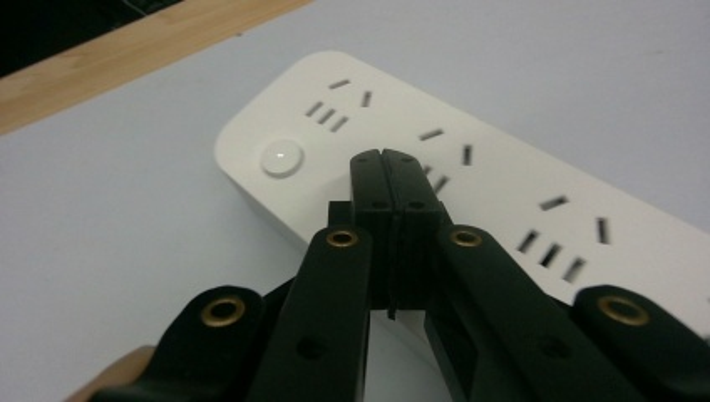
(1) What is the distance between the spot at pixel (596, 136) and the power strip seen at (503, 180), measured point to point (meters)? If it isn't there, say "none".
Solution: 0.067
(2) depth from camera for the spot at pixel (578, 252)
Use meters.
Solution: 0.099
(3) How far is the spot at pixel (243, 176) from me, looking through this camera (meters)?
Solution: 0.132
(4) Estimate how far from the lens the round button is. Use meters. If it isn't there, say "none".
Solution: 0.130
